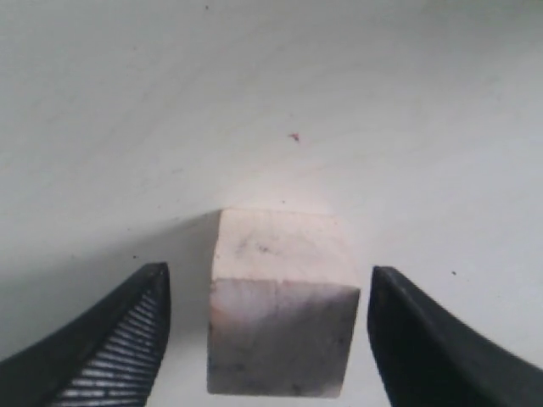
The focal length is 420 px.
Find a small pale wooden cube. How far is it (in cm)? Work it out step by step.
Pixel: (285, 288)
Endpoints: (210, 300), (357, 308)
Size in pixels = √((357 - 210)² + (308 - 300)²) = 147 px
Actual size ≈ 3.8 cm
Distance = focal length · actual size / size in pixels = 420 · 3.8 / 147 = 10.9 cm
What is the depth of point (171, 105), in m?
0.126
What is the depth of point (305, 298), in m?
0.106
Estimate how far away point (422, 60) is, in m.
0.125
